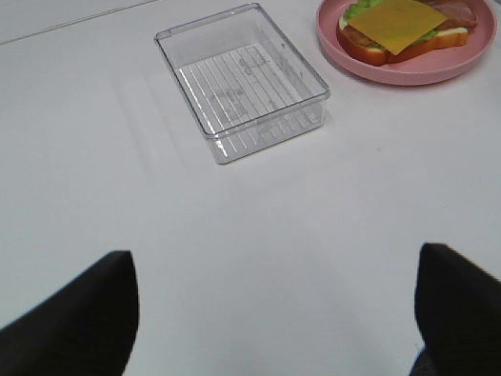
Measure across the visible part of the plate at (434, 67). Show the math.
Actual size ~ 20.5 cm
Edge pixels: (317, 28), (495, 28)
Size in the image = 495 - 317 = 178 px
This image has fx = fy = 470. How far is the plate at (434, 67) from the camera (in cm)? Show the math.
Distance = focal length * actual size / size in the image = 470 * 20.5 / 178 = 54.1 cm
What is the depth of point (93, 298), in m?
0.094
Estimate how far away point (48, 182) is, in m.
0.475
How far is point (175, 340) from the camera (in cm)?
36.1
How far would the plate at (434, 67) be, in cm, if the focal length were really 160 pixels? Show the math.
Distance = focal length * actual size / size in the image = 160 * 20.5 / 178 = 18.4 cm
